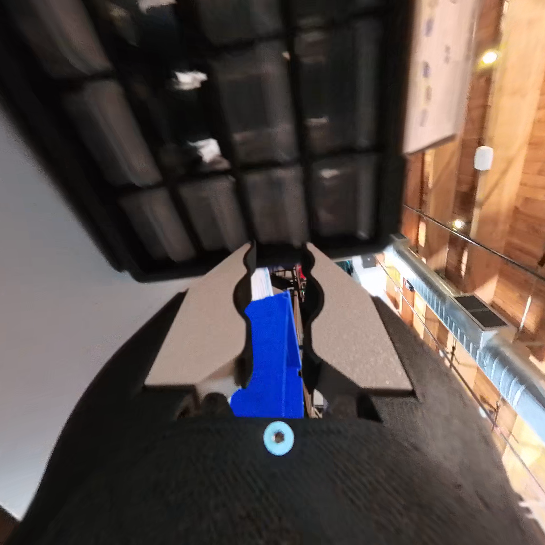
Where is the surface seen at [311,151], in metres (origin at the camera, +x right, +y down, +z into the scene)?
(0.025, -0.076, 0.153)

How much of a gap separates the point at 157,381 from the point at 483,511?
0.228 feet

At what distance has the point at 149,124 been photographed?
0.502ft

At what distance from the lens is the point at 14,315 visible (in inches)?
5.20

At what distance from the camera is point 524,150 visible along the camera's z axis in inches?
106.90

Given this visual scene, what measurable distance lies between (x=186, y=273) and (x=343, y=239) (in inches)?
4.78

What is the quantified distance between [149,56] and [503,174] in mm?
4058

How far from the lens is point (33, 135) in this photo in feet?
0.487

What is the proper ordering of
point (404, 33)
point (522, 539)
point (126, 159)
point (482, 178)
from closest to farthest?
point (522, 539), point (404, 33), point (126, 159), point (482, 178)

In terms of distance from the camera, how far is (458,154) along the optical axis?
383.4 cm

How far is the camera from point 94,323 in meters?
0.177

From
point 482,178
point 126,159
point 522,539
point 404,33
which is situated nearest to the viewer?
point 522,539

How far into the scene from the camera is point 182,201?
175 millimetres

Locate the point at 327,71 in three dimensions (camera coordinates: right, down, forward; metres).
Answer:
(0.030, -0.111, 0.133)

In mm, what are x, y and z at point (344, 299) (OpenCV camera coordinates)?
(27, 10, 91)

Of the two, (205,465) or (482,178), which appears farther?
(482,178)

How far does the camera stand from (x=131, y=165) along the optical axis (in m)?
0.159

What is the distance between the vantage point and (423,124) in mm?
467

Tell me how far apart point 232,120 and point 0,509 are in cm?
22.2

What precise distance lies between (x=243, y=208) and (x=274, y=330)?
0.268m

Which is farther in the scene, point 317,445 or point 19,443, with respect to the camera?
point 19,443

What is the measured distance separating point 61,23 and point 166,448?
18.5 cm
